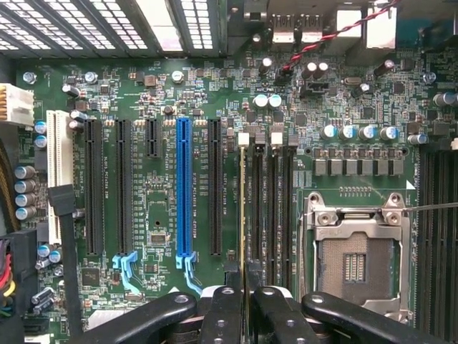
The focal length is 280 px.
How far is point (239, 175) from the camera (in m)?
0.190
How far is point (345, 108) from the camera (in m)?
0.191
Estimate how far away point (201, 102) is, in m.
0.191
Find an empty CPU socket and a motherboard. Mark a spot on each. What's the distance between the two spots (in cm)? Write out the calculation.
Empty CPU socket: at (355, 261), depth ≈ 19.1 cm
Motherboard: at (158, 101), depth ≈ 19.1 cm
Difference in the image plane ≈ 17.3 cm
Depth difference = 19.1 − 19.1 = 0.0 cm
Total distance = √(difference in the image plane² + depth difference²) = √(17.3² + 0.0²) = 17.3 cm
